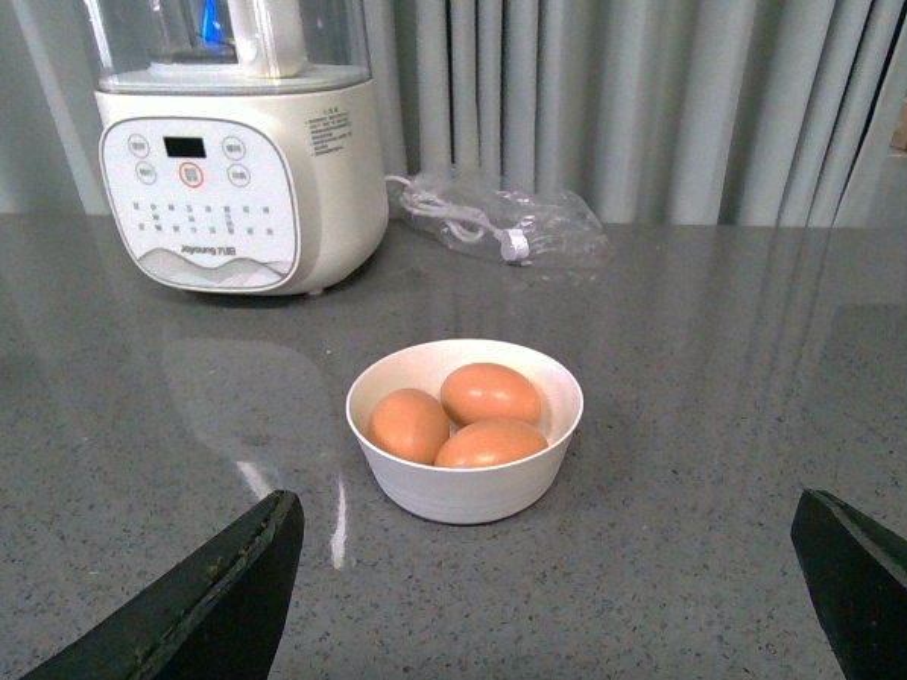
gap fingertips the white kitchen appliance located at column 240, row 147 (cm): 41.3
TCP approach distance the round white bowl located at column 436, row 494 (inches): 5.2
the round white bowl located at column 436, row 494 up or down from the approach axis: down
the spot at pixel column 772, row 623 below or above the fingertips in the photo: below
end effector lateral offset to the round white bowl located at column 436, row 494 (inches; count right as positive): -1.2
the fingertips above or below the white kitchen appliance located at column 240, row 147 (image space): below
